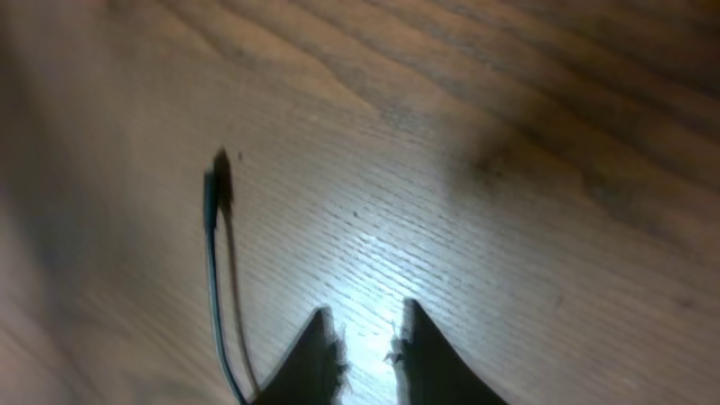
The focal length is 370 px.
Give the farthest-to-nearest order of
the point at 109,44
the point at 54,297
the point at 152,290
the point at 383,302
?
1. the point at 54,297
2. the point at 152,290
3. the point at 109,44
4. the point at 383,302

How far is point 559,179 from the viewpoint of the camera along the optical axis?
13.1 centimetres

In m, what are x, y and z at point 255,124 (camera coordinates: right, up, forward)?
(-0.047, 0.036, 0.171)

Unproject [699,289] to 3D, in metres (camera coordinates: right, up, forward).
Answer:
(0.116, -0.030, 0.123)

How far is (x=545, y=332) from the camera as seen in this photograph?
5.60 inches

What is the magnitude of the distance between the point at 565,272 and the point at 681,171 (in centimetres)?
4.9

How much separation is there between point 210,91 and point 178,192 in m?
0.058

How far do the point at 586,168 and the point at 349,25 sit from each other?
105mm

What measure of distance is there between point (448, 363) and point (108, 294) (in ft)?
0.791

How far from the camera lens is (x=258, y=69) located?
16.5cm

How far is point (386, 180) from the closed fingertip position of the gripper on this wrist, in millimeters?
74

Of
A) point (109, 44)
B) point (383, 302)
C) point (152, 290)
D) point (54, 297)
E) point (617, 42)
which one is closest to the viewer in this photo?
point (617, 42)

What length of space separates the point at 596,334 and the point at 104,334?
280 millimetres

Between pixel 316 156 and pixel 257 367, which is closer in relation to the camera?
pixel 316 156

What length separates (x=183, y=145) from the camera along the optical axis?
0.188m

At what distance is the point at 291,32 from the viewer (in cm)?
15.6

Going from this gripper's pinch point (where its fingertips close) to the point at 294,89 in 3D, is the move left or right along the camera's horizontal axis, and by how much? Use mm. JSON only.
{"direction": "left", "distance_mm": 27}

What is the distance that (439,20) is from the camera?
0.136 m

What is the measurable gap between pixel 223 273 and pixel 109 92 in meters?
0.118

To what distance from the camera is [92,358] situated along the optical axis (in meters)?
0.249

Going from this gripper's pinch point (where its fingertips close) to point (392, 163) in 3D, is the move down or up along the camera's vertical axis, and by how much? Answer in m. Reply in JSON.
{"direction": "up", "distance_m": 0.050}

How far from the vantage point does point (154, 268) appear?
8.32 inches

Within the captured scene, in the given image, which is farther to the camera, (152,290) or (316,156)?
(152,290)

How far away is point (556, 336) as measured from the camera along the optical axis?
0.463 ft

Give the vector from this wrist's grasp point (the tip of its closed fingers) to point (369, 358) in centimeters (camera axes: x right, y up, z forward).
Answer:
(0.6, -4.0, 7.7)

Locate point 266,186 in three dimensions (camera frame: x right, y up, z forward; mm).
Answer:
(-43, 7, 175)

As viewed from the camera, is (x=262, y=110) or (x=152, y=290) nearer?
(x=262, y=110)
